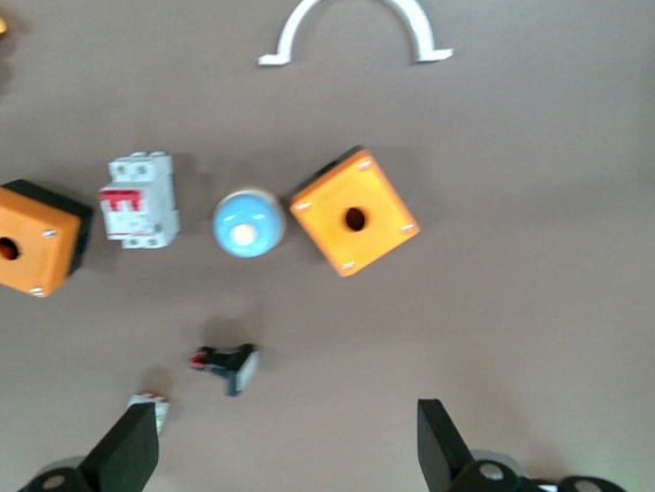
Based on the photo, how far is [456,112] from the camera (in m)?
0.391

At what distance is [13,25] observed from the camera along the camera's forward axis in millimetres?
362

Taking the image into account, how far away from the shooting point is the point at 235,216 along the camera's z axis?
0.383 metres

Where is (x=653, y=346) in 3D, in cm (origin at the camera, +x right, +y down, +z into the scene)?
(34.9, 10.8, 48.0)

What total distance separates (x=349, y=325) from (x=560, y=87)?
11.59 inches

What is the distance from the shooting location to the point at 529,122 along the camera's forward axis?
1.293 ft

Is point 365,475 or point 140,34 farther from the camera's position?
point 365,475

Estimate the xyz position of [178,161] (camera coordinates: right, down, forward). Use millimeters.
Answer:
(-138, -78, 404)

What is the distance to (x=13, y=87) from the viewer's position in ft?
1.245

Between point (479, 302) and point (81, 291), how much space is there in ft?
1.352

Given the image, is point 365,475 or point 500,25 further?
point 365,475

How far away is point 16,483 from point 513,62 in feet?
2.428

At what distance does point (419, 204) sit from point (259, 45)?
0.200 metres

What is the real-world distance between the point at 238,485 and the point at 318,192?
1.357ft

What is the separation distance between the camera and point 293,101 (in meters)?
0.386

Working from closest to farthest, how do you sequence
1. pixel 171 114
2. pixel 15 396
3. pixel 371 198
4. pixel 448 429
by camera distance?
pixel 448 429 → pixel 371 198 → pixel 171 114 → pixel 15 396

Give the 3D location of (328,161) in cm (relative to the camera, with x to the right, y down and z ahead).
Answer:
(0.0, -7.7, 40.5)

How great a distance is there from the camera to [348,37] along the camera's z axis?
0.367 m

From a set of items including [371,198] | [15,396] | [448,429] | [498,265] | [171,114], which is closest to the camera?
[448,429]

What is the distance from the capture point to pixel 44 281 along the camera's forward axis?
1.236ft

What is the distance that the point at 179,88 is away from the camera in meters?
0.381

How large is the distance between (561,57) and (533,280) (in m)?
0.208

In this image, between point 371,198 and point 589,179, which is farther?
point 589,179
